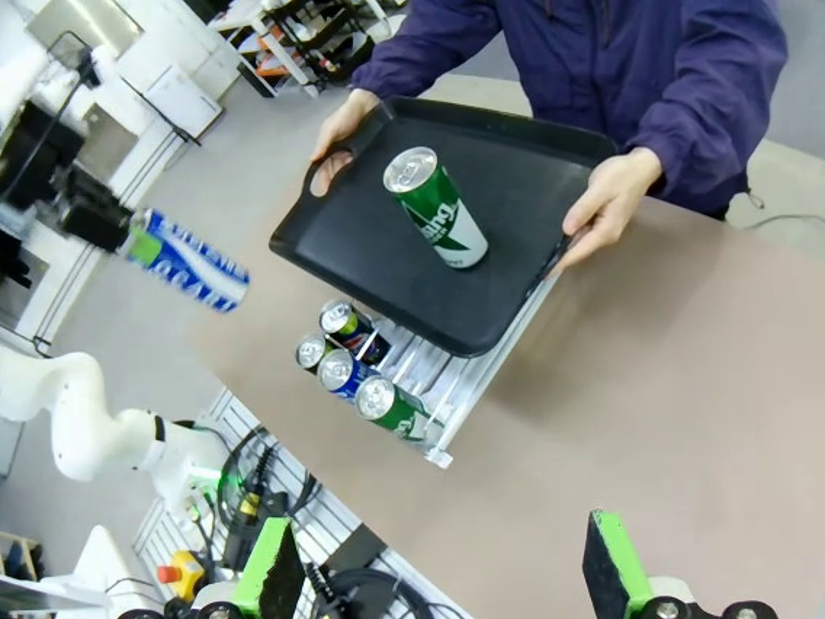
**how wide is the green can @ column 416, row 176, more than 3 cm? True or false?**
true

**Is it the green can @ column 416, row 176 or the black tray @ column 519, row 172 that's farther from the camera?**
the black tray

**Now find how far the green can @ column 416, row 176 is from the black tray @ column 519, row 172. Roughly is fine.**
~18 cm

